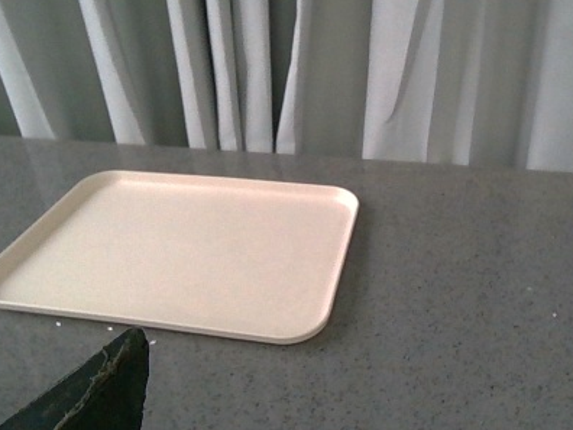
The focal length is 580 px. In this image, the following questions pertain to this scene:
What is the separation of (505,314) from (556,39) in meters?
0.295

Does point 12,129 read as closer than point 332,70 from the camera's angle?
No

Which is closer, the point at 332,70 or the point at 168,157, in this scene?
the point at 332,70

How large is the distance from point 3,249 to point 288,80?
34.4 cm

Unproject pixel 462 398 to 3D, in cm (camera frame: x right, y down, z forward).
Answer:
(11.9, 12.5, 37.9)

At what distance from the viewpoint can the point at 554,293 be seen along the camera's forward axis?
464mm

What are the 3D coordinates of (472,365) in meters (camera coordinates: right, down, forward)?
(0.134, 0.108, 0.403)

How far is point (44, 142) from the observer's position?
0.781 metres

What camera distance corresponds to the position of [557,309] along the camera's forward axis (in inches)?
17.59

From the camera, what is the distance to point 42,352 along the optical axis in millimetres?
448

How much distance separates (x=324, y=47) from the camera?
2.123 feet

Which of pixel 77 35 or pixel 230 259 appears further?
pixel 77 35

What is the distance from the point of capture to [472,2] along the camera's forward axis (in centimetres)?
55.6

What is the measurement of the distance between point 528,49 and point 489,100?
0.066 m

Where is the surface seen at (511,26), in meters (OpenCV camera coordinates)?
(0.233, -0.196, 0.578)

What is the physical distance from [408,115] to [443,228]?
150 mm

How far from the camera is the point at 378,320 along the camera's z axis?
0.450 m

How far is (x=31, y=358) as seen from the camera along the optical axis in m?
0.443

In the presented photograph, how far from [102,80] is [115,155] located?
9.2cm

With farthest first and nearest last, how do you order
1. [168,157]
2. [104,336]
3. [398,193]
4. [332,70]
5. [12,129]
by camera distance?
[12,129], [168,157], [332,70], [398,193], [104,336]

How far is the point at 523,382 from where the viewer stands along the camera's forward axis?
38.7 centimetres

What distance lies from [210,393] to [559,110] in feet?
1.506

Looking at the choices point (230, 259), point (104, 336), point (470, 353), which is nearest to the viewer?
point (470, 353)
